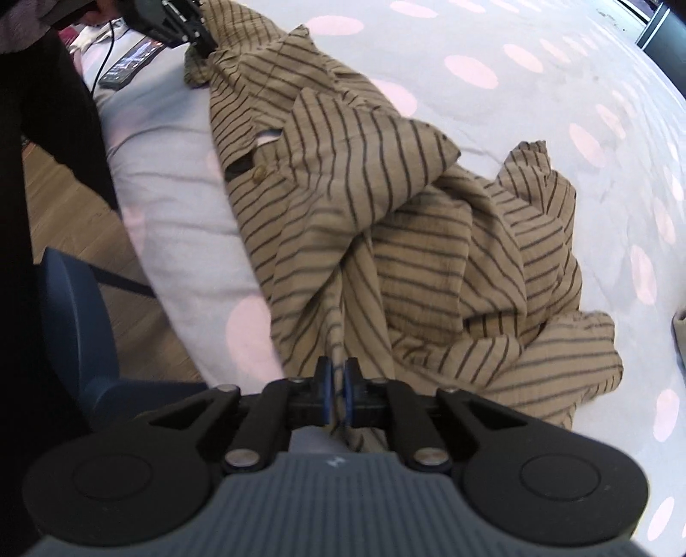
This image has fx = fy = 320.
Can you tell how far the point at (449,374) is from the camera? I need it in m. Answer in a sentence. The camera sees the point at (449,374) at a depth of 0.175 metres.
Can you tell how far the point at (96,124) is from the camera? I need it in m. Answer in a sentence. The camera sees the point at (96,124) at a depth of 0.283 metres.
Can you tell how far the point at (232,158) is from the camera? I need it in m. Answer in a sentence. The camera sees the point at (232,158) at a depth of 0.232 metres.
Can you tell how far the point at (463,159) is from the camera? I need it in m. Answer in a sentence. The camera sees the point at (463,159) at a depth of 0.261 metres.
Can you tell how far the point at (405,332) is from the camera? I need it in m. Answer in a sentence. The camera sees the point at (405,332) at a depth of 0.192 metres.
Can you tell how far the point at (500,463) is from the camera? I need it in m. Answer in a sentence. The camera sees the point at (500,463) at a depth of 0.044 metres.
